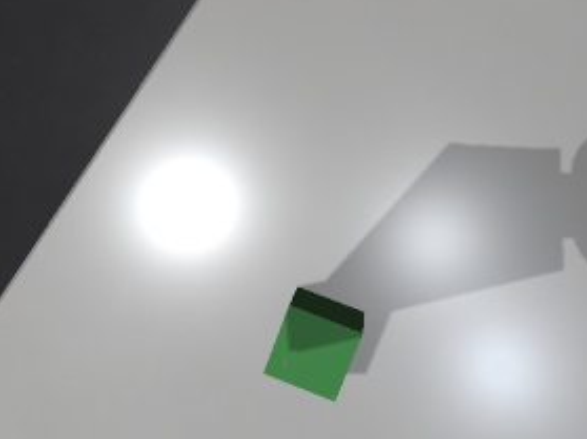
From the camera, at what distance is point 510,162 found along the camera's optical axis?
288 mm

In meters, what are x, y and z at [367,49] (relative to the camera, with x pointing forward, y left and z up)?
(0.287, -0.029, 0.067)

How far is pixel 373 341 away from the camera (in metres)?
0.305

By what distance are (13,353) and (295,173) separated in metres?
0.158

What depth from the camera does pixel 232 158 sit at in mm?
300

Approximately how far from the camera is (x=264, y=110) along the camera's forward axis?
0.970 feet

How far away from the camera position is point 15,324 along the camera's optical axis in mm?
323

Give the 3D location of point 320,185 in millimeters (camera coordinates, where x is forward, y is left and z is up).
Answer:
(297, -11, 14)

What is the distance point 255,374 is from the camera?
1.027ft

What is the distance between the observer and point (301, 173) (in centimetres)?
29.8

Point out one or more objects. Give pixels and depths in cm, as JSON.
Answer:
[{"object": "block", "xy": [316, 343], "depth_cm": 27.6}]

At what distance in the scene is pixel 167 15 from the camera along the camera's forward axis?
1.167 metres
